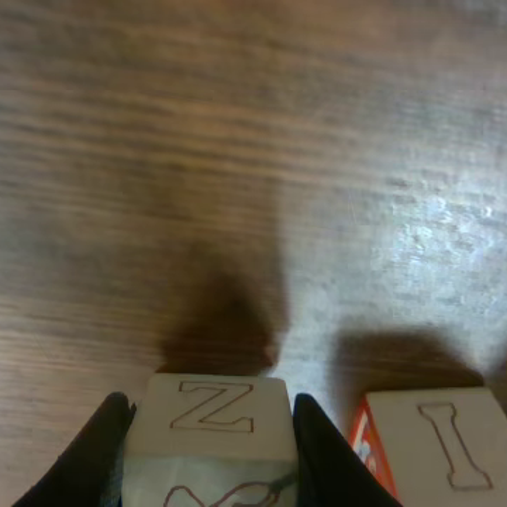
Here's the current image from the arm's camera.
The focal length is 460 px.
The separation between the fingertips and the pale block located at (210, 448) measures 1.6 cm.
